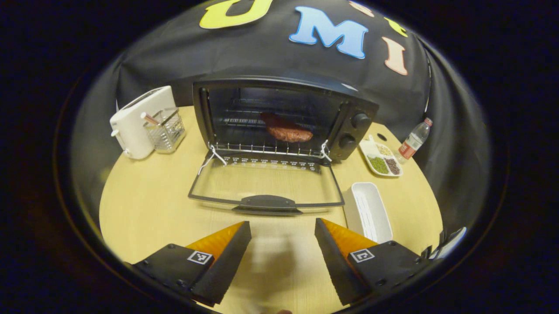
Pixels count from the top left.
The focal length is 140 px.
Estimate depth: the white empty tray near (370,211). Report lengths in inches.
approximately 9.1in
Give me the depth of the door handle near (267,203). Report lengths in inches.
approximately 8.0in
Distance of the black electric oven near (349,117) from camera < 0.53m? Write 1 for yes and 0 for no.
1
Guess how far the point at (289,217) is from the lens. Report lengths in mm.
approximately 227mm
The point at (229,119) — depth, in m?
approximately 0.336m
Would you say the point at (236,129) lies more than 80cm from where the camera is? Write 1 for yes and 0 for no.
0
